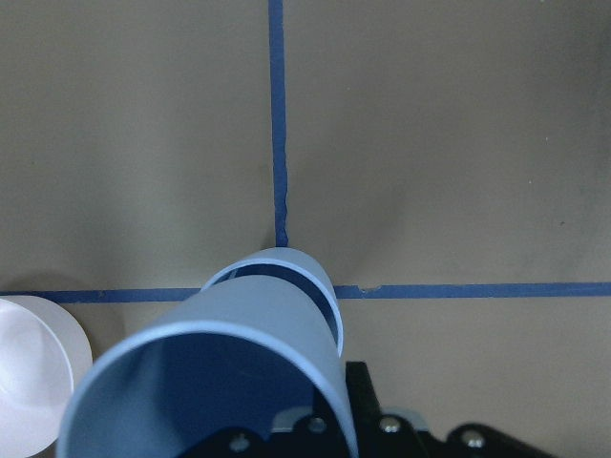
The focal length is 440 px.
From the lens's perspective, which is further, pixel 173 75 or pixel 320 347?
pixel 173 75

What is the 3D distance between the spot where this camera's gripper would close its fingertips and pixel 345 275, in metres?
0.159

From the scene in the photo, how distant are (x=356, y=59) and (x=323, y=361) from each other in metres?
0.220

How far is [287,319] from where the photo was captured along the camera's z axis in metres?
0.159

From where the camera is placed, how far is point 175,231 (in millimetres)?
322

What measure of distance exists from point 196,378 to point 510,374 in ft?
0.746

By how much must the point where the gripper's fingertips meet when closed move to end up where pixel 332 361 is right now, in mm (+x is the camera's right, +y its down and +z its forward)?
(-3, -11, 1)

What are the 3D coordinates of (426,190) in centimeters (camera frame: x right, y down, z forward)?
(7.9, -2.5, 30.5)

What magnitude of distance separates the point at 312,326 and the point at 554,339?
0.723 feet

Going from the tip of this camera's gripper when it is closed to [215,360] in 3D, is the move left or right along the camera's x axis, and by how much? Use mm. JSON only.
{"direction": "left", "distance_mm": 60}

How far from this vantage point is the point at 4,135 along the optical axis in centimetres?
32.3

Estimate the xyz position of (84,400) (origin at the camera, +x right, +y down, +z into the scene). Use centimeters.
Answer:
(-6.7, 5.2, 13.0)

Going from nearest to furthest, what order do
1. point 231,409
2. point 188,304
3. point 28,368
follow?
point 188,304 → point 231,409 → point 28,368

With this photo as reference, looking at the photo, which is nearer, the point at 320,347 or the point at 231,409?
the point at 320,347

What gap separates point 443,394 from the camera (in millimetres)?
321

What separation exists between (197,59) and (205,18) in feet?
0.092

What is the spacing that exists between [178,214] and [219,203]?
0.103ft

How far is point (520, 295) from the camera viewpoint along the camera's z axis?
309 mm

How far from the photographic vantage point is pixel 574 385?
1.029 feet

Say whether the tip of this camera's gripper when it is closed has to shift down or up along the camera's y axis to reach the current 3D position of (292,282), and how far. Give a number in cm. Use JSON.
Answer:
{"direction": "up", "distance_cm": 2.3}

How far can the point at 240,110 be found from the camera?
1.011 ft

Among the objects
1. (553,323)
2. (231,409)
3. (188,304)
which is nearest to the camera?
(188,304)

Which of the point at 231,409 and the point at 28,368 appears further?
the point at 28,368

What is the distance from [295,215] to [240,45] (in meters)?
0.123

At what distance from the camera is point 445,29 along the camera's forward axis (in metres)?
0.292

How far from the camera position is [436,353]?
31.8cm

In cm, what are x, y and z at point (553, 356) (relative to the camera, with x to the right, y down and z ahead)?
(17.2, 9.3, 31.2)
